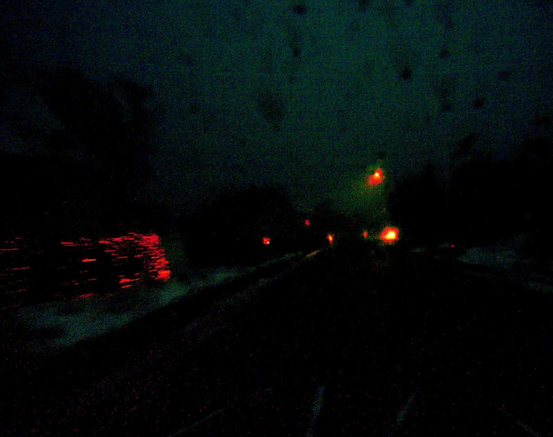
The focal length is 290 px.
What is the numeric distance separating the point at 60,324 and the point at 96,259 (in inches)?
129

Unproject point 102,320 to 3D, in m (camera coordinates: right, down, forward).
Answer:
(-3.58, 2.14, 6.43)

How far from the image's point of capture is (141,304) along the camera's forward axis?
25.5ft

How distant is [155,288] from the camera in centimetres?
863

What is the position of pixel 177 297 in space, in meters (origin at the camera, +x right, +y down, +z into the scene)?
(-2.83, 2.29, 8.59)

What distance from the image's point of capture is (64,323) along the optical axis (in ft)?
19.9

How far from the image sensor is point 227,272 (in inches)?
662

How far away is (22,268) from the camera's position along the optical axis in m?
7.29

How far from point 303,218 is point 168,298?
5492cm

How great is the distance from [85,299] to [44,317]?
230 cm

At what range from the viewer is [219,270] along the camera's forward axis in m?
18.0

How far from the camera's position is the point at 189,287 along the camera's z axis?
32.5ft

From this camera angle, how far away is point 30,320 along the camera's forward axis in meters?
6.21

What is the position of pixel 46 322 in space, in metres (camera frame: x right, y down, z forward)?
(-4.42, 2.04, 6.15)

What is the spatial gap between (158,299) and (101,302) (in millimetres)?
1243

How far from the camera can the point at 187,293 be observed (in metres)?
9.10

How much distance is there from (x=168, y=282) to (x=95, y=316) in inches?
160
